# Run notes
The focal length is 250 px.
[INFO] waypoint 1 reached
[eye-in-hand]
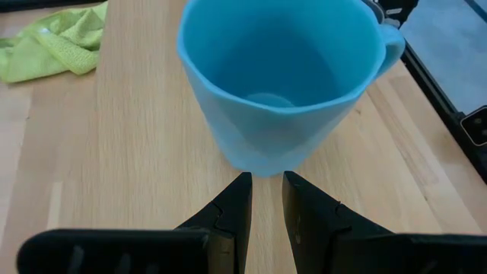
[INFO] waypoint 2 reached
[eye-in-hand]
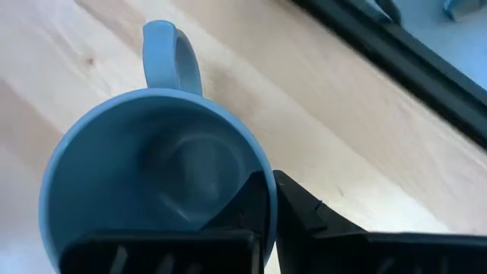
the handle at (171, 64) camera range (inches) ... 4.0
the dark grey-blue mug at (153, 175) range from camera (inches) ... 5.4
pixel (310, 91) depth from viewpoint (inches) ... 6.6
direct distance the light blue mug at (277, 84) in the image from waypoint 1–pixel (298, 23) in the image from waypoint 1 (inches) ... 1.8
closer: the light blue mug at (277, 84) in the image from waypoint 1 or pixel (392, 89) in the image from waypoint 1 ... light blue mug at (277, 84) in the image from waypoint 1
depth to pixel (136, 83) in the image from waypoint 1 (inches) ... 8.3
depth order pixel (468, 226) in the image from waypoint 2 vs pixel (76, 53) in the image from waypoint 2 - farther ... pixel (76, 53) in the image from waypoint 2
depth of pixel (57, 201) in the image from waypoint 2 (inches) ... 3.5
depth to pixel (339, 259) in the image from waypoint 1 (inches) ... 2.2
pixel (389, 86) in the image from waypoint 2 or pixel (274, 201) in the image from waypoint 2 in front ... pixel (274, 201) in the image from waypoint 2
